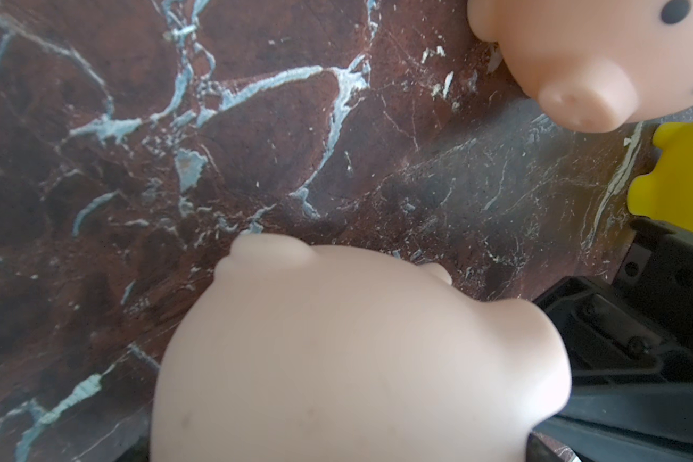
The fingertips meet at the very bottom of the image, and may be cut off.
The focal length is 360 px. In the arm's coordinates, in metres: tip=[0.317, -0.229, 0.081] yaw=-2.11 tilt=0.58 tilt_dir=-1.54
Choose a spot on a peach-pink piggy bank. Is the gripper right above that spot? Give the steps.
Peach-pink piggy bank: at (628, 20)
Where the gripper would land: (334, 449)
Offset right in the image ≈ 0.104 m
Offset up in the image ≈ 0.114 m
Image right, in the arm's axes = (cos(yaw), sin(yaw)) = (cos(-2.11), sin(-2.11)) = (-0.513, -0.858)
Image up, in the arm's axes = (-sin(yaw), cos(yaw)) = (0.858, -0.513)
Move = offset right · image right + offset up · image up = 0.104 · (-0.513, -0.858) + 0.114 · (0.858, -0.513) = (0.044, -0.148) m
Target = tip + move = (0.317, -0.229) + (0.044, -0.148) = (0.361, -0.377) m
Distance to move = √(0.044² + (-0.148)²) = 0.154 m
Lined up (within 0.02 m)? 0.154 ≥ 0.02, so no
